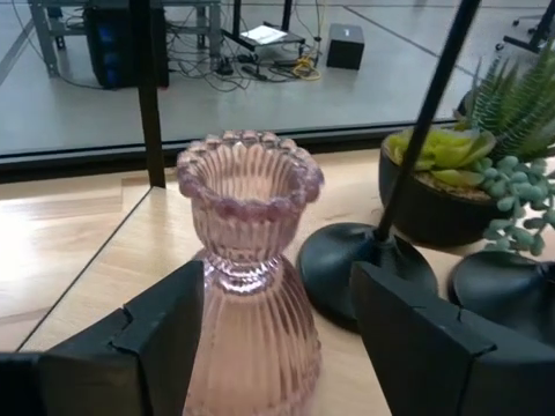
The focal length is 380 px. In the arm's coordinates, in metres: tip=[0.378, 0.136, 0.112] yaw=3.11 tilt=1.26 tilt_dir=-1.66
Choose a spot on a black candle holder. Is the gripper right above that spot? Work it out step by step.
Black candle holder: pixel (523, 292)
Going straight down, the gripper lands at: (268, 313)
Offset right in the image ≈ 0.119 m
Offset up in the image ≈ 0.032 m
Image right, in the arm's axes = (cos(yaw), sin(yaw)) = (cos(3.11), sin(3.11)) = (-1.000, 0.032)
Image up, in the arm's axes = (-sin(yaw), cos(yaw)) = (-0.032, -1.000)
Move = offset right · image right + offset up · image up = 0.119 · (-1.000, 0.032) + 0.032 · (-0.032, -1.000) = (-0.120, -0.028) m
Goal = tip + move = (0.378, 0.136) + (-0.120, -0.028) = (0.258, 0.108) m
Length of the move = √((-0.120)² + (-0.028)²) = 0.123 m
Lined up (within 0.02 m)? 0.123 ≥ 0.02, so no
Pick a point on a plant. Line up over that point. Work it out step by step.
Plant: pixel (523, 105)
Going straight down, the gripper lands at: (268, 313)
Offset right in the image ≈ 0.168 m
Offset up in the image ≈ 0.153 m
Image right, in the arm's axes = (cos(yaw), sin(yaw)) = (cos(3.11), sin(3.11)) = (-1.000, 0.032)
Image up, in the arm's axes = (-sin(yaw), cos(yaw)) = (-0.032, -1.000)
Move = offset right · image right + offset up · image up = 0.168 · (-1.000, 0.032) + 0.153 · (-0.032, -1.000) = (-0.173, -0.148) m
Goal = tip + move = (0.378, 0.136) + (-0.173, -0.148) = (0.205, -0.012) m
Length of the move = √((-0.173)² + (-0.148)²) = 0.228 m
Lined up before the move (within 0.02 m)? 0.228 ≥ 0.02, so no
